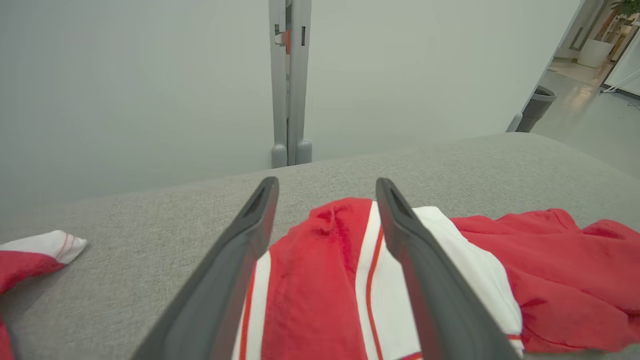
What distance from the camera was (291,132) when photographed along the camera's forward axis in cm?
61.5

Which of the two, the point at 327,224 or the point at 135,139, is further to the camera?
the point at 135,139

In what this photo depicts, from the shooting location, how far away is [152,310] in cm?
16.9

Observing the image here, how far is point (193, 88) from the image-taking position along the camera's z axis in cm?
45.9

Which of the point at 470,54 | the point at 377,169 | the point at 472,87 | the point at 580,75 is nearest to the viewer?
the point at 377,169

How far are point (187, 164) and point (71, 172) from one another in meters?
0.208

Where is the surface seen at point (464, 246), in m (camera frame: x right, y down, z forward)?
(0.106, 0.054, 0.175)

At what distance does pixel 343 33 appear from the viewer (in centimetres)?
51.5

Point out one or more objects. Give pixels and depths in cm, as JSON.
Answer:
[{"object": "grey partition post", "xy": [294, 79], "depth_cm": 53.6}, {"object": "garment", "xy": [325, 280], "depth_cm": 14.3}]

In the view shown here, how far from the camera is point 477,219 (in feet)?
0.809

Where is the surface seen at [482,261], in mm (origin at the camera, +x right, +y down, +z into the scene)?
(115, 63, 168)

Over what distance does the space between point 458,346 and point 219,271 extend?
0.194ft

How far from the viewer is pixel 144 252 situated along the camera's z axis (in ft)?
0.676

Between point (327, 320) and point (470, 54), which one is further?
point (470, 54)

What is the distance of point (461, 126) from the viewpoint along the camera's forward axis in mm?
876

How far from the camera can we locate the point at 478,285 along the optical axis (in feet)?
0.513

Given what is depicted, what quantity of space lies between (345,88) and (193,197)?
1.480 ft

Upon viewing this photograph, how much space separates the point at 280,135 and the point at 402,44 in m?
0.373
